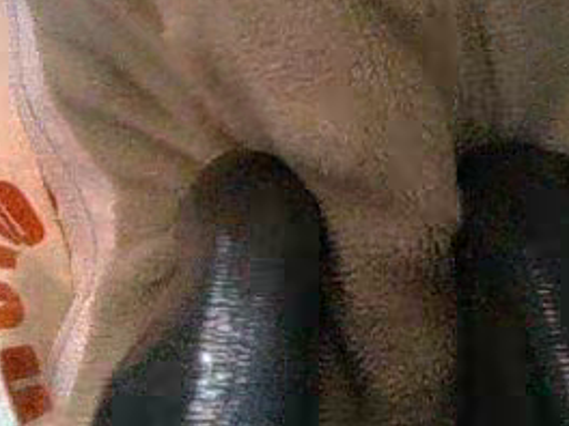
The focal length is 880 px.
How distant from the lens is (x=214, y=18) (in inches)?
3.02

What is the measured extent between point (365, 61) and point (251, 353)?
2.5 centimetres

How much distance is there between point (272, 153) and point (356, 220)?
1.0 centimetres

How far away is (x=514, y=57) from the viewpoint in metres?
0.07

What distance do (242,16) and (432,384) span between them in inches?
1.48

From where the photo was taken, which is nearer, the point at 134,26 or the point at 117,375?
the point at 117,375

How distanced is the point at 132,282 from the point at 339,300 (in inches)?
1.28

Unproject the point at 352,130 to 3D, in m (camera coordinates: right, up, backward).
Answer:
(0.006, 0.007, -0.074)

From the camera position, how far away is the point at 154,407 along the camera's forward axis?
6.2 cm

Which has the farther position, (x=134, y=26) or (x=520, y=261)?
(x=134, y=26)

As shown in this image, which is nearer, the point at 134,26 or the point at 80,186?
the point at 134,26

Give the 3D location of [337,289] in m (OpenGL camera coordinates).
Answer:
(0.005, -0.007, -0.078)

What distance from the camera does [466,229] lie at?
0.08 meters

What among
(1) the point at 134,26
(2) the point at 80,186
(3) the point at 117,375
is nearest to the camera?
(3) the point at 117,375

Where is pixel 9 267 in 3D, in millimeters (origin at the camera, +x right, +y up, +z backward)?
(-45, -9, -147)

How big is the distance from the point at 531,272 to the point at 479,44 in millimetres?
19

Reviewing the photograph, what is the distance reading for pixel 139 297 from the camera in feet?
0.33

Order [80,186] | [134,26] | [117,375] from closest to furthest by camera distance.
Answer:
1. [117,375]
2. [134,26]
3. [80,186]

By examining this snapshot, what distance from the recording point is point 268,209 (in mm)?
75

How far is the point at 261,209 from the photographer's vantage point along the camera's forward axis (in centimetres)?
7.5

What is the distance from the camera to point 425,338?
0.08 meters

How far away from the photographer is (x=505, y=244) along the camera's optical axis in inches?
2.93

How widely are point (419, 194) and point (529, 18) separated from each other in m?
0.02
